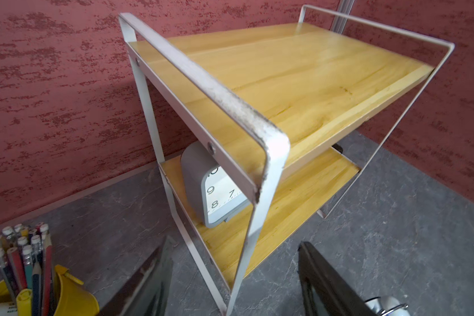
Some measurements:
Query: Is the target, the grey casing, left or right of where the fingers are? Tell me briefly.
Result: Left, no doubt.
Query: For the next grasp on the grey clock, shift left or shift right? Tell me briefly.
Result: Left!
Query: Looking down the gripper's axis, how far ahead of the tips is the grey clock (m)? Tell me briefly.
Result: Still 0.118 metres.
Query: Along the gripper's pointing direction, how far is the fingertip plane from the pen bucket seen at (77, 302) (m)? Tell me briefly.
Result: 0.075 metres ahead.
Query: State the lateral offset of the pen bucket with respect to the gripper tips. I need it in m. Tell me briefly.
Result: Just about 0.207 metres to the left.
Query: Would the grey casing remain out ahead of the end effector after it moves 0.04 metres forward? Yes or no?
Result: Yes.
